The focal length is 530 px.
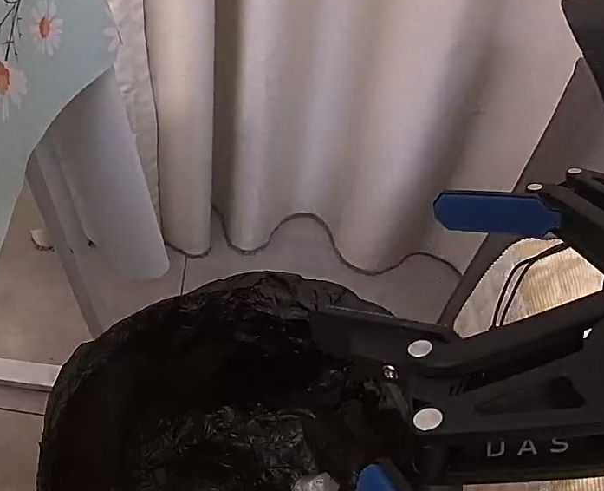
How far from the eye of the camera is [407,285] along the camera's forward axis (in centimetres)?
103.2

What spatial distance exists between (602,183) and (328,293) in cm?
20.1

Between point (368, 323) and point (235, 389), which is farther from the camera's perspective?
point (235, 389)

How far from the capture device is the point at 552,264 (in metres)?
0.577

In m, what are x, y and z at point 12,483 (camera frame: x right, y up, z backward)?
(-0.410, -0.346, -0.635)

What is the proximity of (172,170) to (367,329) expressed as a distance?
2.422 ft

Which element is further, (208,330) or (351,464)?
(351,464)

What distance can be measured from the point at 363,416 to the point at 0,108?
309 mm

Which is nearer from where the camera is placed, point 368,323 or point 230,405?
point 368,323

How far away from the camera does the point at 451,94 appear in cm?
77.9

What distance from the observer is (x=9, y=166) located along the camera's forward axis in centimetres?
26.2

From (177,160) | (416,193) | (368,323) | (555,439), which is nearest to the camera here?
(555,439)

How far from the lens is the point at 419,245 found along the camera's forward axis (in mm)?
1062

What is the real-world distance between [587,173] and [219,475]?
1.210 ft

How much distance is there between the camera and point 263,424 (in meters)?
0.451

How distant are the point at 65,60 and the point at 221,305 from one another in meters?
0.202

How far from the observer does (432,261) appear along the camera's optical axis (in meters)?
1.090

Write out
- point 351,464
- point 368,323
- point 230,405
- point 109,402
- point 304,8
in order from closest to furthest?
point 368,323, point 109,402, point 351,464, point 230,405, point 304,8

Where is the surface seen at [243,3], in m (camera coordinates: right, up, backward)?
(-0.061, 0.326, -0.669)

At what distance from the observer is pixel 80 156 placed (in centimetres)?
43.6

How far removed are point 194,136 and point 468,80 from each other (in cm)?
43.4

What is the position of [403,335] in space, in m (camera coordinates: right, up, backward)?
(0.030, -0.025, -0.152)

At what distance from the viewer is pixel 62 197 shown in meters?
0.476
